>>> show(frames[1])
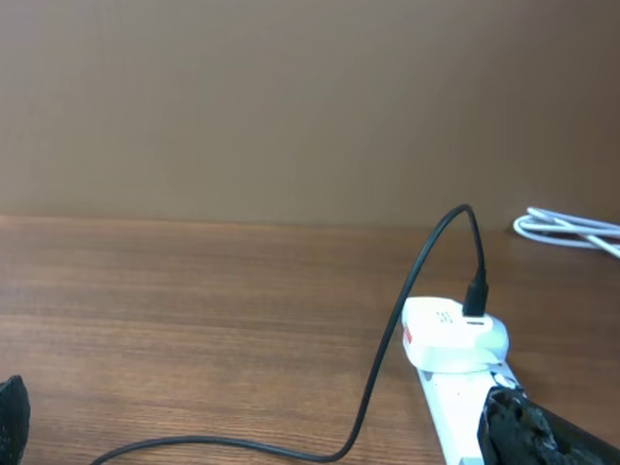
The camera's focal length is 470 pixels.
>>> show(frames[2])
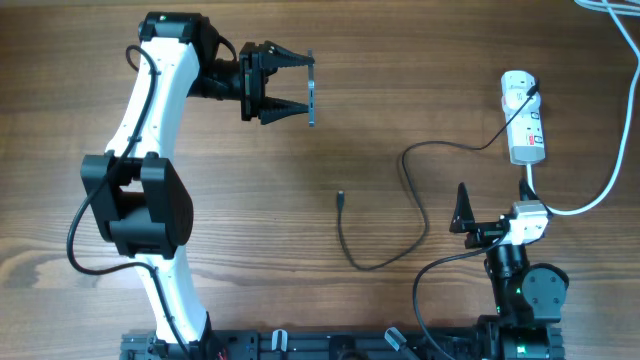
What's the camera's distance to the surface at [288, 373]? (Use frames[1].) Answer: From where the picture was taken, the surface at [288, 373] is about 14.7 inches away.
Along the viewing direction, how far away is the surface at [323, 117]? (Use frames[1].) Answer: The camera's distance to the surface at [323, 117] comes out to 23.2 inches.
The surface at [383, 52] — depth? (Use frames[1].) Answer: Looking through the camera, the surface at [383, 52] is about 22.1 inches away.
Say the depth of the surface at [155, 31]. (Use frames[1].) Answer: The camera's distance to the surface at [155, 31] comes out to 20.9 inches.
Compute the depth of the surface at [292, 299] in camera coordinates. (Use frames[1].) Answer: The depth at the surface at [292, 299] is 18.6 inches.
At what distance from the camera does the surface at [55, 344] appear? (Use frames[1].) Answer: The camera is separated from the surface at [55, 344] by 15.0 inches.
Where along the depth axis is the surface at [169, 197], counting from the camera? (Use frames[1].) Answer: Seen from the camera, the surface at [169, 197] lies at a depth of 24.5 inches.
